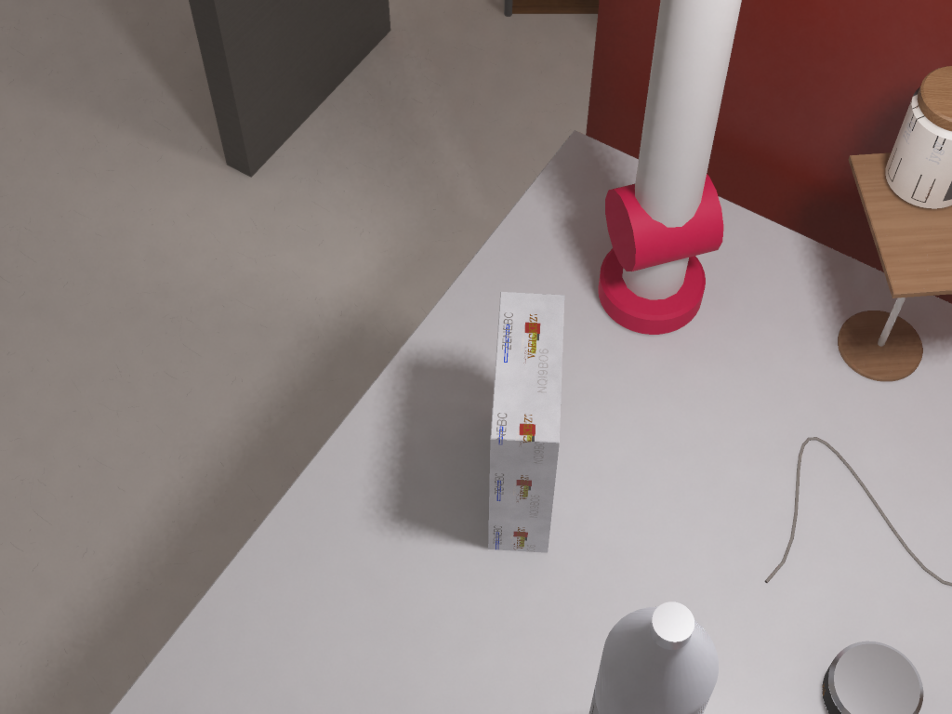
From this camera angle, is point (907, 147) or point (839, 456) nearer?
point (907, 147)

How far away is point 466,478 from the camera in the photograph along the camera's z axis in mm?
1366

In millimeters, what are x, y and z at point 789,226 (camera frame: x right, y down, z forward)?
(379, -158, 1625)

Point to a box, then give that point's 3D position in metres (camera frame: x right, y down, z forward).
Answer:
[525, 420], at (0.042, 0.054, 1.149)

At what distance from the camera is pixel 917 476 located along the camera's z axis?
1.368 m

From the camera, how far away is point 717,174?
162.9cm

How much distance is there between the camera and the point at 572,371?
1437mm

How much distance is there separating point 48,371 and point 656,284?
3.906ft

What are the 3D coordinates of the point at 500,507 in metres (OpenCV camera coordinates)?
(0.023, 0.139, 1.245)

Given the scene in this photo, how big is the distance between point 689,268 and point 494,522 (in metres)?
0.387

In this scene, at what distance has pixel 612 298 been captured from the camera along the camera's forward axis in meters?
1.449

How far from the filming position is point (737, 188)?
5.337 ft

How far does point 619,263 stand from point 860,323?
269 millimetres

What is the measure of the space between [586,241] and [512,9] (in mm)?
1254

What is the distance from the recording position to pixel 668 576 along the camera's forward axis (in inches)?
51.48

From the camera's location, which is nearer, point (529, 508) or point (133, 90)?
point (529, 508)

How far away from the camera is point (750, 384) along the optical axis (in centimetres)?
142.8

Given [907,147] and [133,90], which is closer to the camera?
[907,147]
